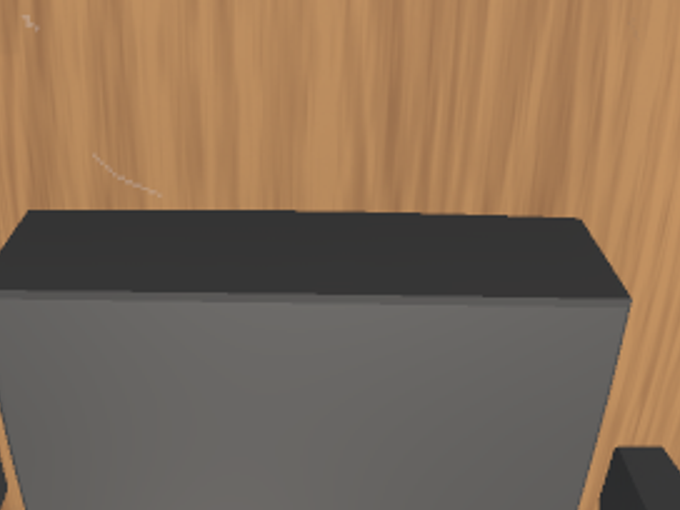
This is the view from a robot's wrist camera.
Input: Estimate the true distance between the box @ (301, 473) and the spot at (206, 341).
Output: 2.5 cm
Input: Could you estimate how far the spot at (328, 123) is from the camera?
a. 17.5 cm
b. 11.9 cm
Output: b.
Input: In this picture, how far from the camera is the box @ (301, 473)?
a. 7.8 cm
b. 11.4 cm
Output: b.
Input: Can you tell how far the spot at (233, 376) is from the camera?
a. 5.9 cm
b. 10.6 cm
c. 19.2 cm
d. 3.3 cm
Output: b.
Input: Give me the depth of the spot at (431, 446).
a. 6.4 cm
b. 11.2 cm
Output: b.
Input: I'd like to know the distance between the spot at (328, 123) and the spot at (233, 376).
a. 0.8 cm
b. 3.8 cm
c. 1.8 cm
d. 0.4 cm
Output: b.
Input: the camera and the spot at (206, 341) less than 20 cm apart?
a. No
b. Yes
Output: b.
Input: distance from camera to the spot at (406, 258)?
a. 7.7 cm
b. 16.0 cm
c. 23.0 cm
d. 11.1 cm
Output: d.
